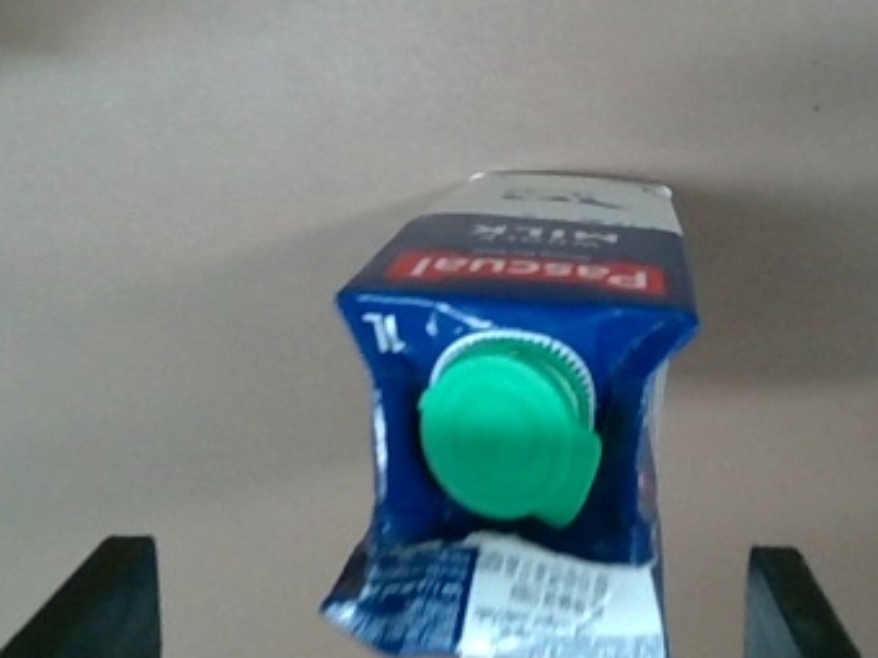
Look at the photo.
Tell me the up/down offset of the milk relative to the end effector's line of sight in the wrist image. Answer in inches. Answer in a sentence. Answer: The TCP, moving up or down in the tool frame to center on the milk, needs to go 1.0 inches up.
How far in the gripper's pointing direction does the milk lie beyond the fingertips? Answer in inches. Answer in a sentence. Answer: The axial distance from the jaws to the milk is 0.8 inches.
